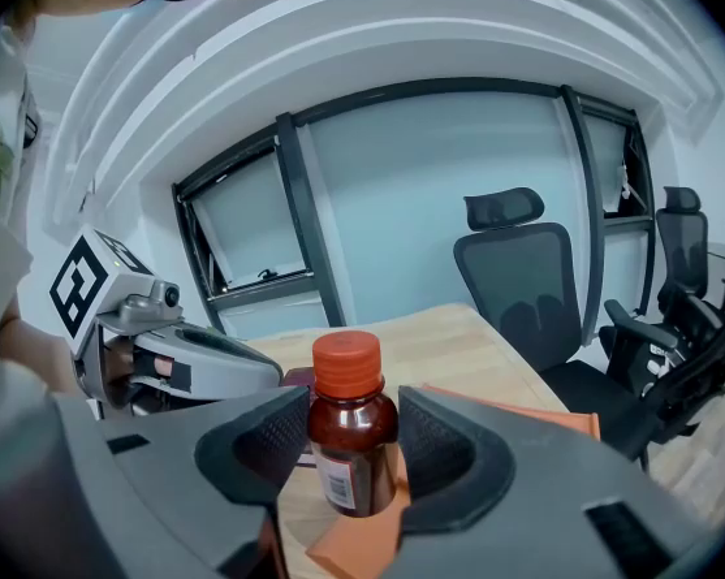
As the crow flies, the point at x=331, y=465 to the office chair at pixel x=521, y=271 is 83 cm.
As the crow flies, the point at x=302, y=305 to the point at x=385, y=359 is 77 cm.
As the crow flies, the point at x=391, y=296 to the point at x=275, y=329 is 78 cm.
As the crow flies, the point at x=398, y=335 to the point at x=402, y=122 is 103 cm.
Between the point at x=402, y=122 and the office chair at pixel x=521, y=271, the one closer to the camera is the office chair at pixel x=521, y=271.
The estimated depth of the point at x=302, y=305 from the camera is 114 cm.
